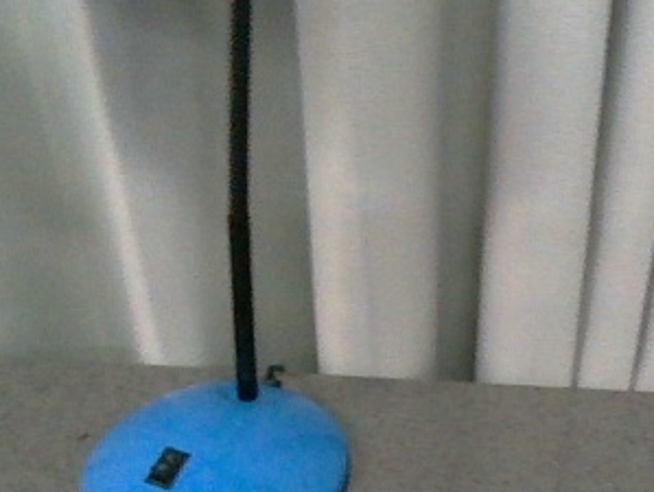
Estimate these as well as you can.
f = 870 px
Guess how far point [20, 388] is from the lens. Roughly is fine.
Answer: Roughly 56 centimeters
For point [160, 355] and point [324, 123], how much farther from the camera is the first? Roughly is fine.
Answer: Roughly 10 centimeters
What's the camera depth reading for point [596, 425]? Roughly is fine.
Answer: Roughly 49 centimeters
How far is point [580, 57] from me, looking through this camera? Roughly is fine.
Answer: Roughly 42 centimeters
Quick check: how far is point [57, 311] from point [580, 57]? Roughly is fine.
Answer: Roughly 38 centimeters
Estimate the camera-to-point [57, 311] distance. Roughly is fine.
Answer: Roughly 61 centimeters
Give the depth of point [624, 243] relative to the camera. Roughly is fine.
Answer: Roughly 47 centimeters
